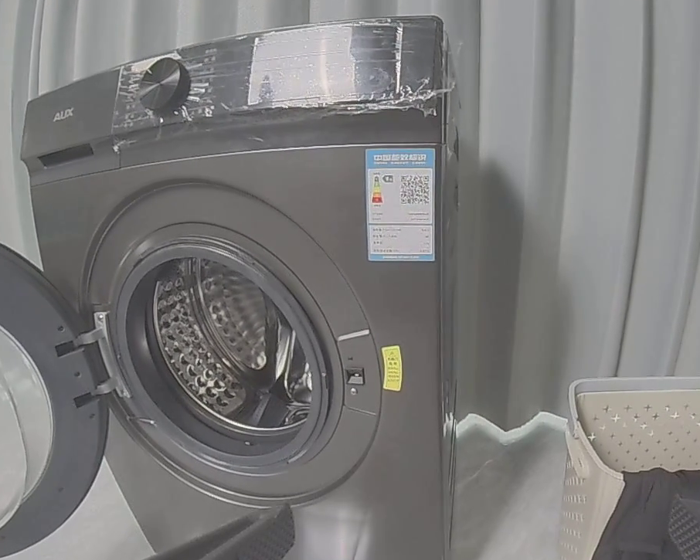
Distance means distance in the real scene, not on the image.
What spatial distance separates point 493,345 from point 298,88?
821 mm

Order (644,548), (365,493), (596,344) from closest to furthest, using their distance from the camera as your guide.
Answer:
(644,548), (365,493), (596,344)

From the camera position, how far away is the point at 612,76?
73.7 centimetres

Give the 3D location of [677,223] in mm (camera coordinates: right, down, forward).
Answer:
(787, -157, 762)

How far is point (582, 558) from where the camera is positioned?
0.45 meters

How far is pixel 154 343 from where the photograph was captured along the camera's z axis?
0.64 metres

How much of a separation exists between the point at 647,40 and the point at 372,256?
2.849 feet

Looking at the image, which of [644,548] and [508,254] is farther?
[508,254]

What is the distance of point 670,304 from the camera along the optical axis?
805mm

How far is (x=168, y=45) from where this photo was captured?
1.00 m

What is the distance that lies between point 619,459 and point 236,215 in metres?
0.77

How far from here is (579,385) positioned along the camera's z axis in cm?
59.9

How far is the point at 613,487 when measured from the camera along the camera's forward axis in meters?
0.38

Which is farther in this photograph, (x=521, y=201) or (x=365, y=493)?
(x=521, y=201)

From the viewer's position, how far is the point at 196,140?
1.446ft

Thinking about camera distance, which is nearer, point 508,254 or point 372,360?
point 372,360

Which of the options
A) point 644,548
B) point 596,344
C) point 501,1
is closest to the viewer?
point 644,548

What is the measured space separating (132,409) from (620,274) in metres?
1.04

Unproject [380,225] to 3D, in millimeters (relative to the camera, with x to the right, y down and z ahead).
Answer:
(29, -55, 407)

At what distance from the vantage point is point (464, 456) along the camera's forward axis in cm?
97.4

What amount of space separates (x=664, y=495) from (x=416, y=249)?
0.41m

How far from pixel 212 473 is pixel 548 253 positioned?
2.815 feet

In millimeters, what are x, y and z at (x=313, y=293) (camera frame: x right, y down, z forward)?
(-42, 15, 464)
